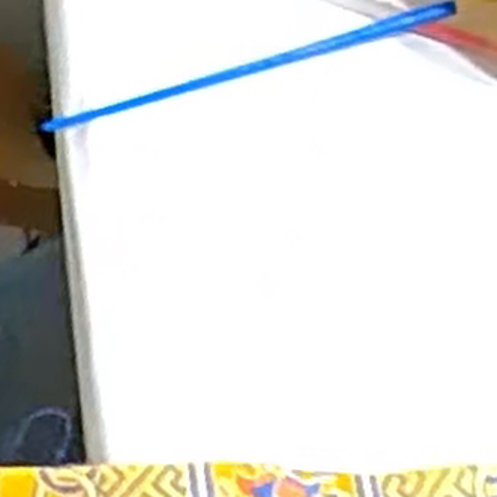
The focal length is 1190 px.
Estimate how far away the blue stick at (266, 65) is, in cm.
33.7
